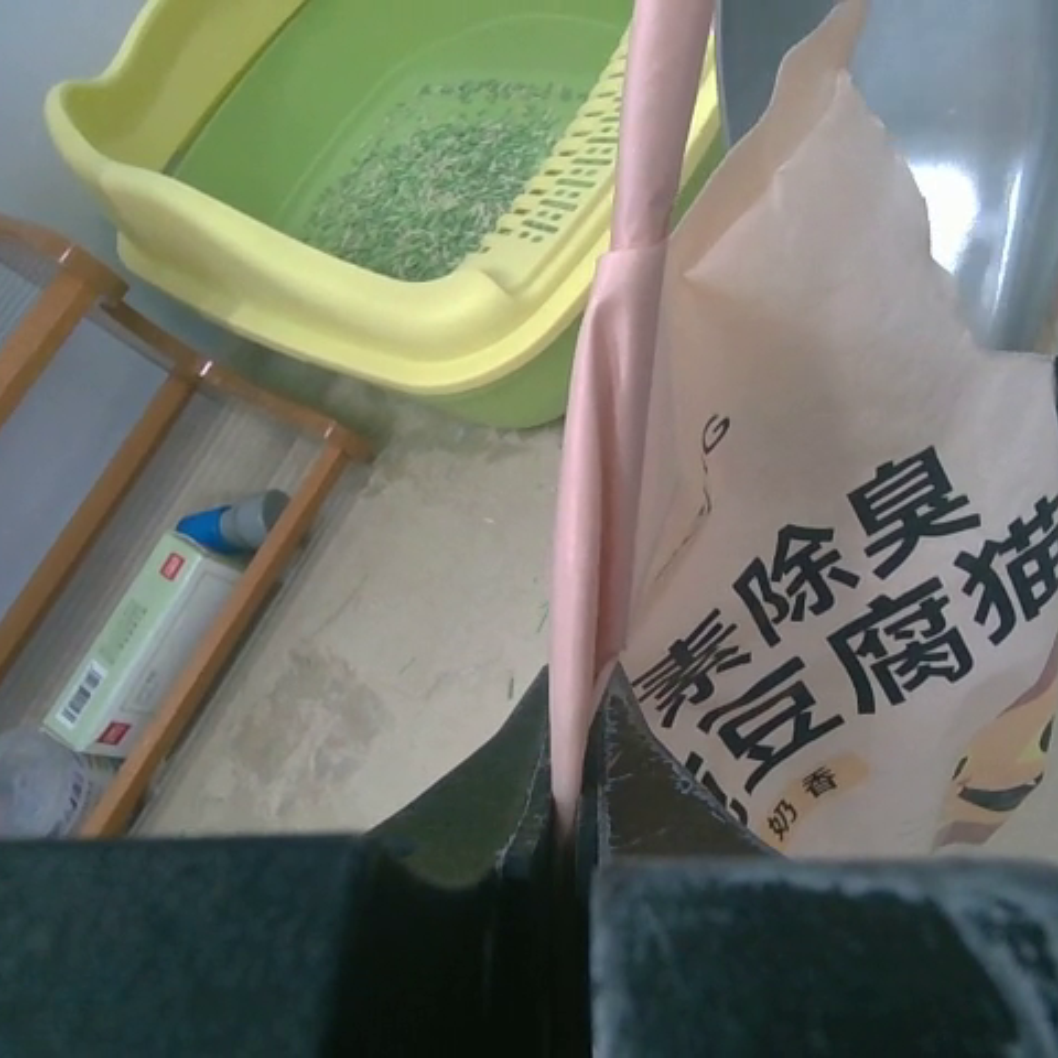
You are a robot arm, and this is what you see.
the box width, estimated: 4 centimeters
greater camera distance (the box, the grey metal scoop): the box
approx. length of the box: 11 centimeters
